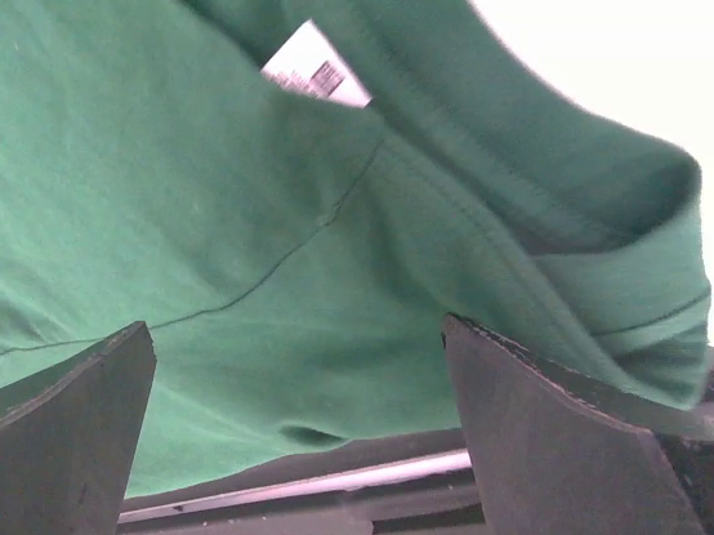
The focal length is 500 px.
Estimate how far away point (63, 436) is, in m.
0.092
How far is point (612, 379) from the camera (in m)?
0.138
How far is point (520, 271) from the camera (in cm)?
13.4
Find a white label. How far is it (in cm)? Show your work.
Pixel: (307, 67)
Endpoints: (284, 44), (345, 105)
Span in pixels = sqrt((345 - 284)^2 + (105 - 44)^2) = 86 px
True span ≈ 2.3 cm
Depth = focal length * true span / span in pixels = 500 * 2.3 / 86 = 13.4 cm
